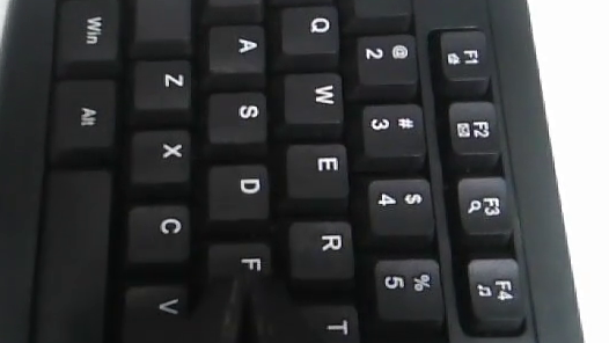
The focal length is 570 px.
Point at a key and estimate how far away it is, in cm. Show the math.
Pixel: (88, 21)
Edges: (88, 0), (88, 78)
Apparent span = 78 − 0 = 78 px
True span ≈ 2.1 cm
Depth = focal length × true span / apparent span = 570 × 2.1 / 78 = 15.3 cm
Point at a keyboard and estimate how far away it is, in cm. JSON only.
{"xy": [306, 110], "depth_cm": 14.0}
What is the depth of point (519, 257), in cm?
13.0
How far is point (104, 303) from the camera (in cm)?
13.1
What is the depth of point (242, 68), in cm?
14.4
